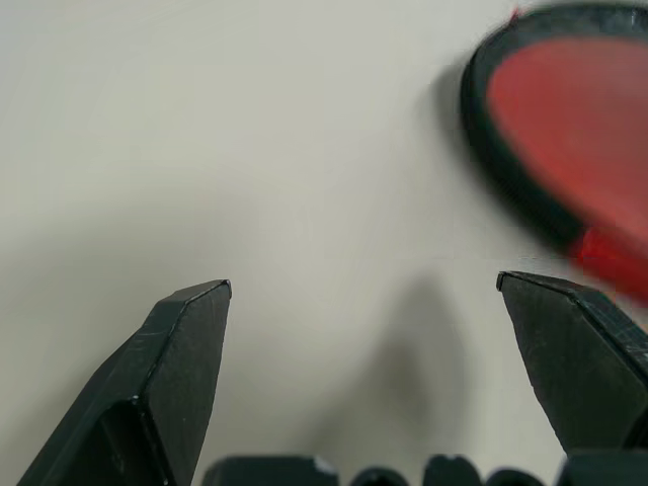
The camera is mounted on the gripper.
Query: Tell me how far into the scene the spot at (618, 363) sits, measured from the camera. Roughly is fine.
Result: 63 millimeters
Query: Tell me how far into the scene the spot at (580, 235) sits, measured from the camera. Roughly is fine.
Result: 136 millimeters
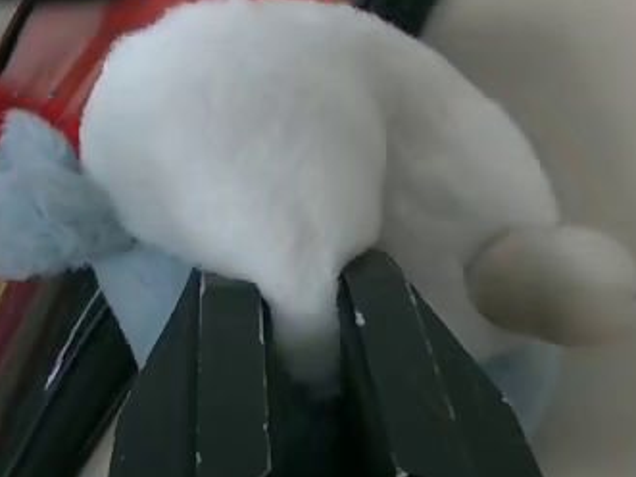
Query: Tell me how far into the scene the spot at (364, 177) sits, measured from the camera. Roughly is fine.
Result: 87 millimeters
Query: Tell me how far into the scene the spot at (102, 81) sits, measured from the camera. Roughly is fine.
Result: 100 millimeters
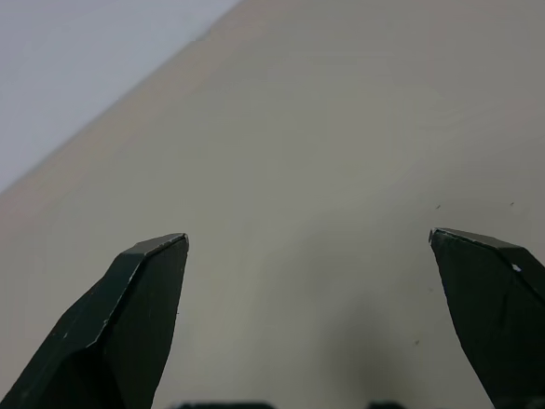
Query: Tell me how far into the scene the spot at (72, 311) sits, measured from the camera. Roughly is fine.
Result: 62 millimeters
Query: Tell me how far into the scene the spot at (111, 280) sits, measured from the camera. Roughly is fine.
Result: 68 millimeters
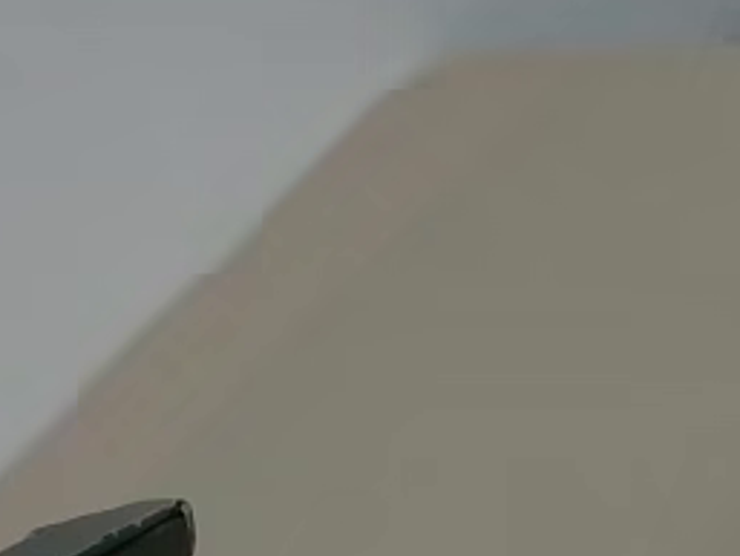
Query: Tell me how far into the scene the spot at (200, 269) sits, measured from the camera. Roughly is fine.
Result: 682 millimeters
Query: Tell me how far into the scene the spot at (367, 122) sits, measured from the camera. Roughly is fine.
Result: 657 millimeters
